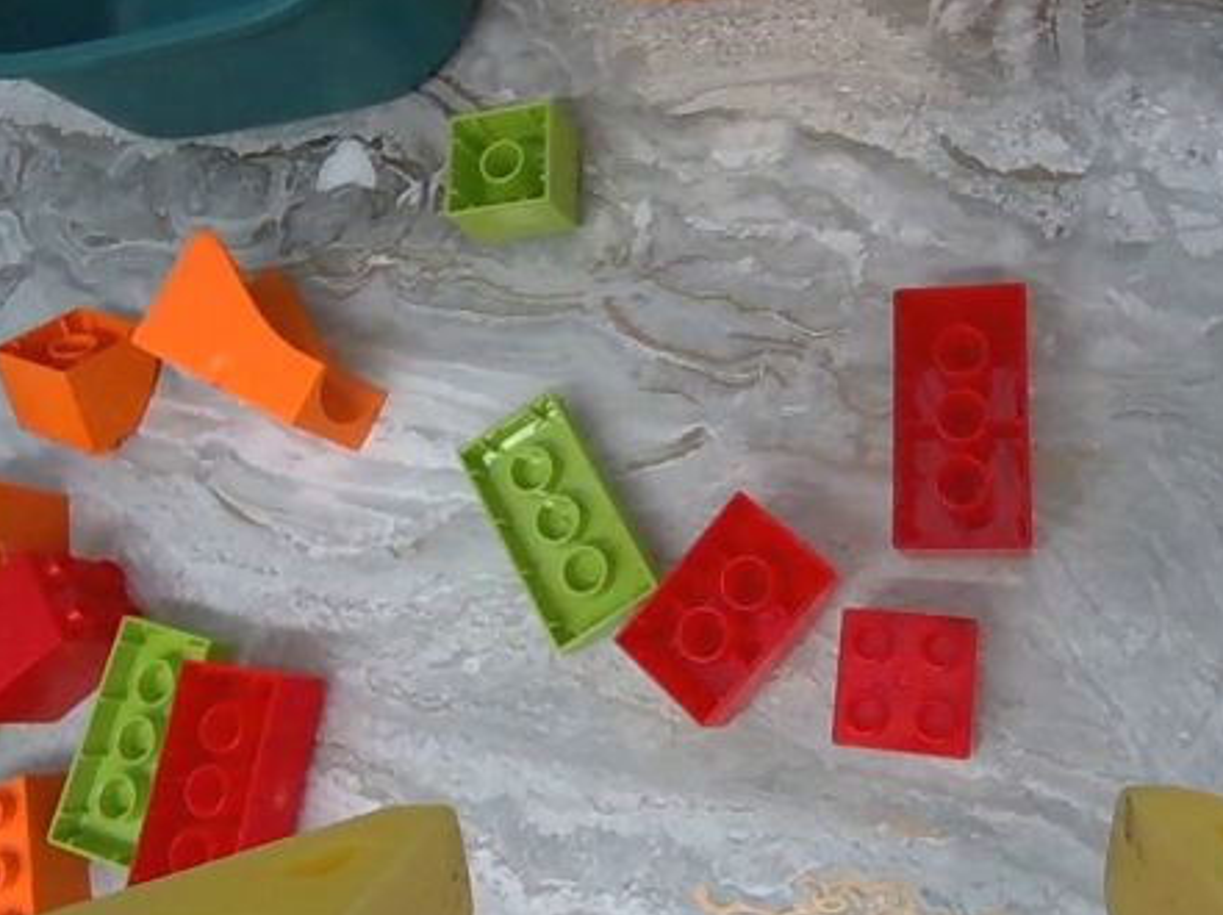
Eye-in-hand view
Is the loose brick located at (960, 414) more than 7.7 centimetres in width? No.
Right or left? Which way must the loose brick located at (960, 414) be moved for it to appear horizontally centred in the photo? Left.
